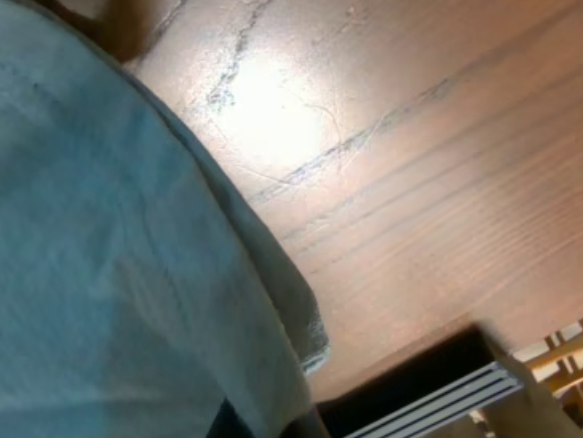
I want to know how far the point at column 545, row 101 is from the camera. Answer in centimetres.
I'd estimate 17.2 cm.
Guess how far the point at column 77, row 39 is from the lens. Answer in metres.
I'd estimate 0.114 m.
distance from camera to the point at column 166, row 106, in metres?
The camera is 0.134 m from the point at column 166, row 106.
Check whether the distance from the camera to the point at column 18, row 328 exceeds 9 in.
no
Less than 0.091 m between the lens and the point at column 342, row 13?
no
